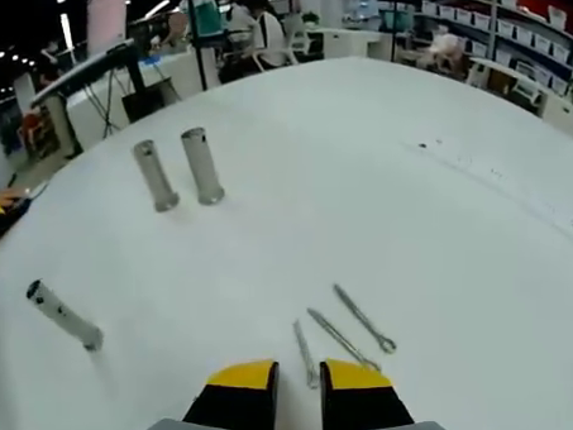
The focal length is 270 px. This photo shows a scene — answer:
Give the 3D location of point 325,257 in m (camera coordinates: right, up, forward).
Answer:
(0.026, -0.028, 0.173)

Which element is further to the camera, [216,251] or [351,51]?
[351,51]

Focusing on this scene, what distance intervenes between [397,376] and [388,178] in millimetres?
175

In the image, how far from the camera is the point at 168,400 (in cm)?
10.7

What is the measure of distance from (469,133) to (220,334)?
0.413 m

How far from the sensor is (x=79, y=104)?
128.5cm

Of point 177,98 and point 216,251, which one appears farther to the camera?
point 177,98

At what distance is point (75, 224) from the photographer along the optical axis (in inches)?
9.12

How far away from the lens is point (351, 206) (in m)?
0.210

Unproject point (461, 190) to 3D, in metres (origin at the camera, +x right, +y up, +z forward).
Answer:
(0.168, 0.028, 0.220)

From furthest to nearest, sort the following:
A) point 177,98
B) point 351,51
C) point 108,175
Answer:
point 351,51
point 177,98
point 108,175

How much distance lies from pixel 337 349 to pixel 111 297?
158mm

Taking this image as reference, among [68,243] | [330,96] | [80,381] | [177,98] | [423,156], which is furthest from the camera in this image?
[177,98]

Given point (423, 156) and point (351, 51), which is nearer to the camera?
point (423, 156)

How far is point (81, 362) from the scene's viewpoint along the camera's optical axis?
11.9 centimetres

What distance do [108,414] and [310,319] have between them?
0.137m

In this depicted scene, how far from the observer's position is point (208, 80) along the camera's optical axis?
5.979 ft

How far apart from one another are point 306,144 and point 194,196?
0.445ft

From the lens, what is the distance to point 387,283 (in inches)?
6.04

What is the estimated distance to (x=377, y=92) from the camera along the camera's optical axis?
0.456 m

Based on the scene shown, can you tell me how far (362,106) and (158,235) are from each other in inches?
13.63

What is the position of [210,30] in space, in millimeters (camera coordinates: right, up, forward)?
(-489, 1218, 1405)

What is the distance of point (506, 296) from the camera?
5.22 inches
